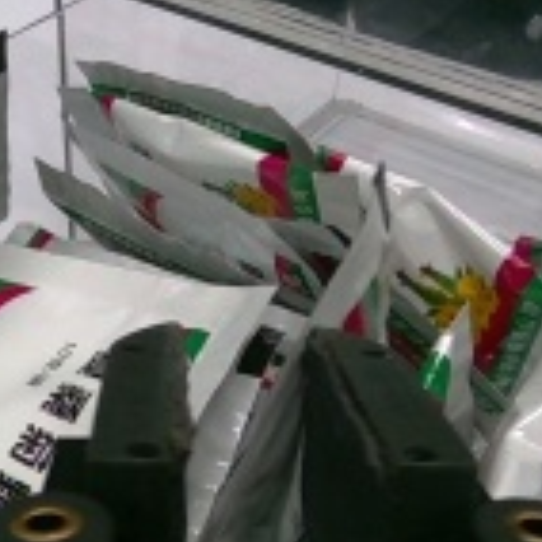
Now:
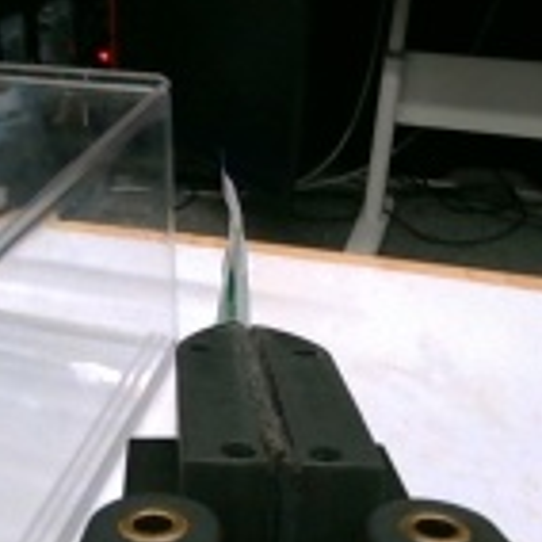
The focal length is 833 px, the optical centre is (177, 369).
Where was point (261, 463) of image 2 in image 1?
on the gripper
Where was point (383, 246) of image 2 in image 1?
out of view
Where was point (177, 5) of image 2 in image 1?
out of view
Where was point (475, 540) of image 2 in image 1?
on the gripper
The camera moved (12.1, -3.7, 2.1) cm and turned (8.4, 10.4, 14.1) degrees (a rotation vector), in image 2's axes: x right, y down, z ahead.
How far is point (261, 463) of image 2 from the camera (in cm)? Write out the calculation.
Match in image 1: it moves with the camera, so can't triangulate
Depth by eye ≈ 8.2 cm
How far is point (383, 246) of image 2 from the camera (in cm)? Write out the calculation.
Match in image 1: out of view, so can't triangulate
Depth by eye ≈ 184.0 cm
